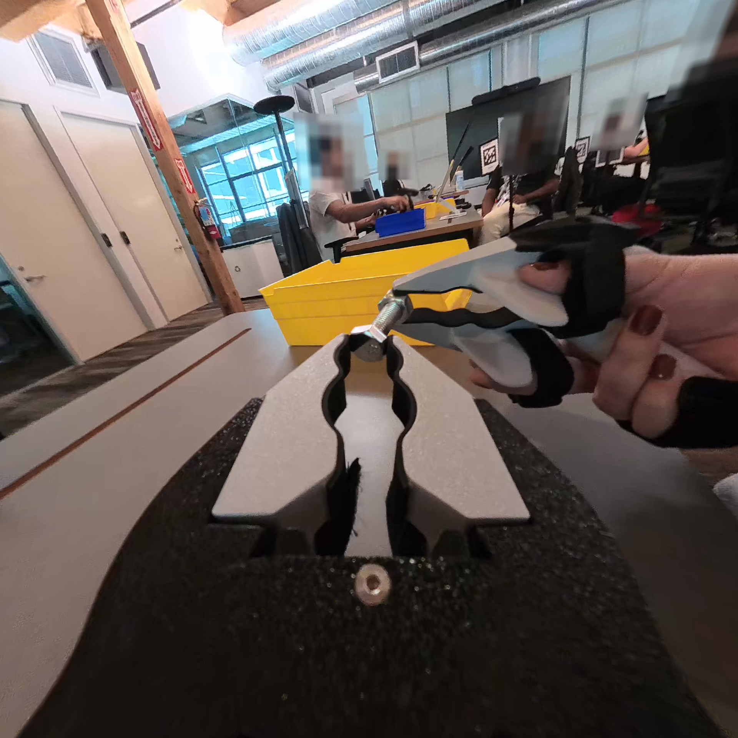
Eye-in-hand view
- Depth to the spot at pixel 248,495, please. In metres, please. Leave out the unit.
= 0.07
- Pick the nearer of the spot at pixel 451,676 and the spot at pixel 134,69.
= spot at pixel 451,676
- Which is farther out, the spot at pixel 467,41 or the spot at pixel 351,211?
= spot at pixel 467,41
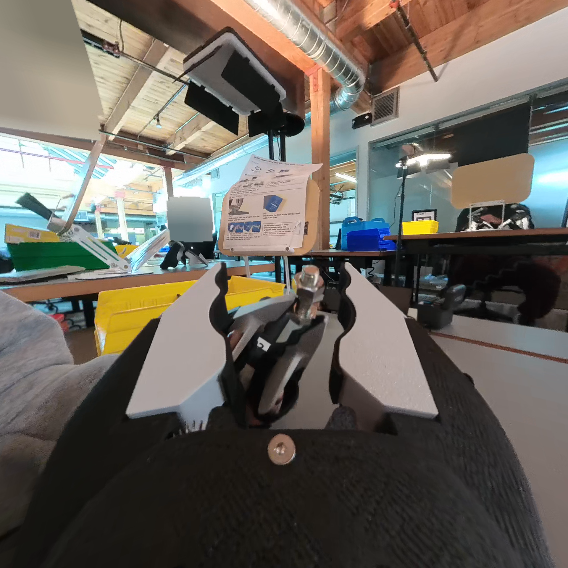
- Depth to the spot at pixel 27,161, please. In metres, please. Leave out the unit.
= 4.48
- Pick the nearer of the spot at pixel 424,144 and the spot at pixel 97,373.
= spot at pixel 97,373
- Which is farther out, the spot at pixel 83,157 or the spot at pixel 477,90?
= spot at pixel 83,157
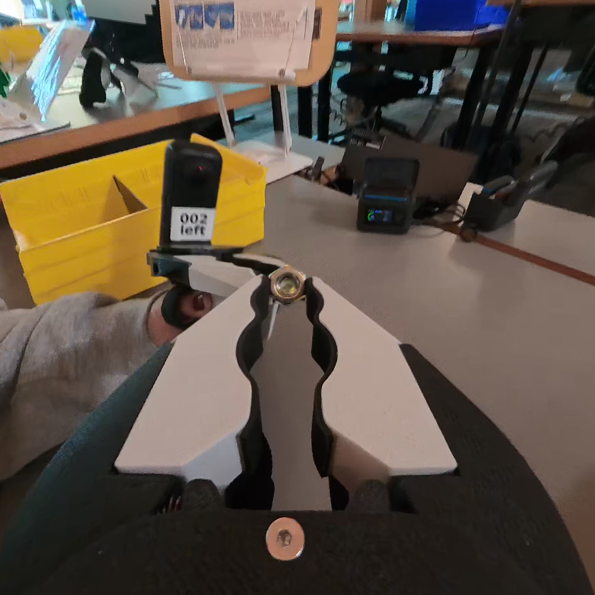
- Depth to the spot at pixel 465,438, please. In metres, please. Leave out the unit.
= 0.07
- Pick the nearer of the spot at pixel 528,212 and the spot at pixel 33,360.
= spot at pixel 33,360
- Which is farther out, the spot at pixel 307,94 or the spot at pixel 107,143?
= spot at pixel 307,94
